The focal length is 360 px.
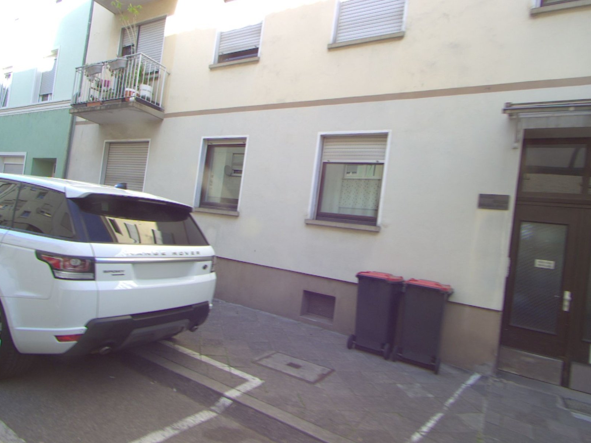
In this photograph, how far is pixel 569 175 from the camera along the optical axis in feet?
25.0

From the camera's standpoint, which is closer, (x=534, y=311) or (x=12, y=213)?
(x=12, y=213)

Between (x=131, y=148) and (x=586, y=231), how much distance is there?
918 centimetres

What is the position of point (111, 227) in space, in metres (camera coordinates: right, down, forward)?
(-1.55, 0.05, 3.06)

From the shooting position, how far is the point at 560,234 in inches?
188

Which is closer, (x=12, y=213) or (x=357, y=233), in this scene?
(x=12, y=213)

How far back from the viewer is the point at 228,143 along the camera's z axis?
294 inches

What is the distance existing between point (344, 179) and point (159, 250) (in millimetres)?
4065

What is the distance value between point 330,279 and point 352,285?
0.39 metres

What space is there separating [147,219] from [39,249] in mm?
928

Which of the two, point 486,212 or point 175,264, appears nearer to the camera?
point 175,264

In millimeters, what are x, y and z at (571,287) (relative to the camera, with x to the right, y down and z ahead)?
(3514, 803, 4643)

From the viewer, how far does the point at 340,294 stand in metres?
5.81

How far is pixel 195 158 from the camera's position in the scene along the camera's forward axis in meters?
7.81

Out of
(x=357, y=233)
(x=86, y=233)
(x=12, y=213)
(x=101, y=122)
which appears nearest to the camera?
(x=86, y=233)

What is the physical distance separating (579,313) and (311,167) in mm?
4243

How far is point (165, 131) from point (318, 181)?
164 inches

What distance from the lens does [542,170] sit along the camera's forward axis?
24.5 feet

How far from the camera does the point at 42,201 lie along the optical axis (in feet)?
9.76

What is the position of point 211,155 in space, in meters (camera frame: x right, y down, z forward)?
(-1.82, -1.37, 7.91)

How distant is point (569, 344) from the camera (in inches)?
181

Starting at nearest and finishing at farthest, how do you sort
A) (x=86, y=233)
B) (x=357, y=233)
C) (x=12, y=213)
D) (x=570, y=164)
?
1. (x=86, y=233)
2. (x=12, y=213)
3. (x=357, y=233)
4. (x=570, y=164)

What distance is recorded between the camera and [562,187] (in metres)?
8.65
